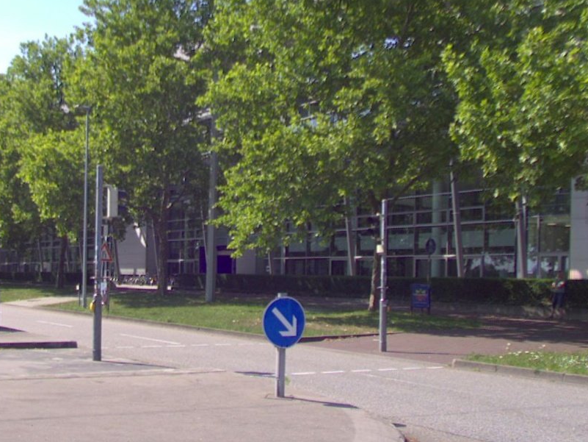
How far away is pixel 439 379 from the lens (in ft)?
43.8

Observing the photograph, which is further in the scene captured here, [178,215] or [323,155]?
[178,215]

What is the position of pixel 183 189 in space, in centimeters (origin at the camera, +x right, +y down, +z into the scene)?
(-604, -171, 3988)

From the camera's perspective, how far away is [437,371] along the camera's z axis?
48.3ft

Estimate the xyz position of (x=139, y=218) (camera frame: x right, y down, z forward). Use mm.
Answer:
(-8174, -145, 38251)

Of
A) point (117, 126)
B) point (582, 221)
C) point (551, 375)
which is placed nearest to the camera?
point (551, 375)

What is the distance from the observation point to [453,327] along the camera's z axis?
80.7 feet

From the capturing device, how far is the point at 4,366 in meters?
11.6

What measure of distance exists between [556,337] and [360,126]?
809cm

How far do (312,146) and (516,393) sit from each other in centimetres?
1232

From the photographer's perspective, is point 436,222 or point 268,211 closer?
point 268,211

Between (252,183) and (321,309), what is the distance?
6606mm

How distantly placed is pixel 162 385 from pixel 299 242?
15440 millimetres

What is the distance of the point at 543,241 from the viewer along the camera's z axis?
45936 millimetres

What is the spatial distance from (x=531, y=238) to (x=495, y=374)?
1262 inches

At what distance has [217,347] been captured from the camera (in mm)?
17934

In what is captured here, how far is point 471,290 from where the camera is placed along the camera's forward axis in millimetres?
33170

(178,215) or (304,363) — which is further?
(178,215)

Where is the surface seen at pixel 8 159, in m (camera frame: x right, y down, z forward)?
(-16.80, -3.67, 41.42)

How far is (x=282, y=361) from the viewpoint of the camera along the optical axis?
15153 millimetres

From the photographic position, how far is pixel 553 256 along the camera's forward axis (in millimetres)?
43394

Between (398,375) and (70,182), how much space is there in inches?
940

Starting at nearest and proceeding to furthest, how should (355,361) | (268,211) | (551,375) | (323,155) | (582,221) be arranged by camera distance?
(551,375)
(355,361)
(323,155)
(268,211)
(582,221)
